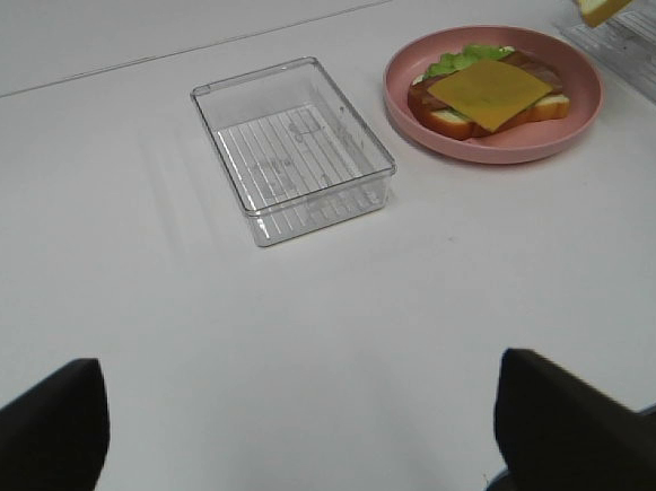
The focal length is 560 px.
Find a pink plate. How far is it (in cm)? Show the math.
Pixel: (538, 140)
Edge pixels: (385, 94), (602, 94)
Size in pixels = 602 - 385 = 217 px
Physical size ~ 20.3 cm
Depth = focal length * physical size / size in pixels = 560 * 20.3 / 217 = 52.4 cm
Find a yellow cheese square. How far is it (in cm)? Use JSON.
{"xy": [492, 90], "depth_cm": 53.8}
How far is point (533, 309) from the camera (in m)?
0.416
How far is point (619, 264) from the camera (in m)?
0.438
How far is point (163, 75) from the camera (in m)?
0.653
